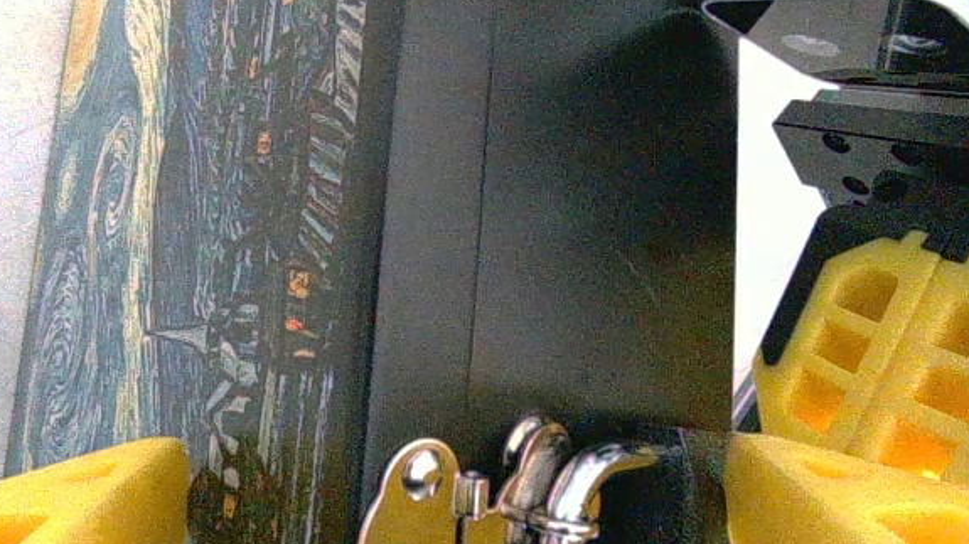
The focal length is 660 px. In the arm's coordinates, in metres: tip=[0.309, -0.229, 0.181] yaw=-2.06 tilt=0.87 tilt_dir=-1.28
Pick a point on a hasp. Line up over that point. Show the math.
Hasp: pixel (405, 516)
Spot straight below the gripper: (456, 473)
Gap right in the picture ~ -0.019 m
Gap up in the picture ~ 0.001 m
Picture right, in the arm's axes = (cos(yaw), sin(yaw)) = (cos(-2.06), sin(-2.06)) = (-0.470, -0.883)
Picture up, in the arm's axes = (-sin(yaw), cos(yaw)) = (0.883, -0.470)
Move = gap right * picture right + gap up * picture up = -0.019 * (-0.470, -0.883) + 0.001 * (0.883, -0.470) = (0.010, 0.016) m
Target = tip + move = (0.309, -0.229) + (0.010, 0.016) = (0.319, -0.213) m
Length of the move = sqrt(0.010**2 + 0.016**2) = 0.019 m
Already lined up (within 0.02 m)? 0.019 < 0.02, so yes
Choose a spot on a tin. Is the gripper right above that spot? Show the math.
Tin: pixel (562, 154)
Spot straight below the gripper: (456, 473)
Gap right in the picture ~ 0.006 m
Gap up in the picture ~ 0.044 m
Picture right, in the arm's axes = (cos(yaw), sin(yaw)) = (cos(-2.06), sin(-2.06)) = (-0.470, -0.883)
Picture up, in the arm's axes = (-sin(yaw), cos(yaw)) = (0.883, -0.470)
Move = gap right * picture right + gap up * picture up = 0.006 * (-0.470, -0.883) + 0.044 * (0.883, -0.470) = (0.036, -0.026) m
Target = tip + move = (0.309, -0.229) + (0.036, -0.026) = (0.345, -0.255) m
Length of the move = sqrt(0.036**2 + (-0.026)**2) = 0.044 m
Lined up (within 0.02 m)? 0.044 >= 0.02, so no
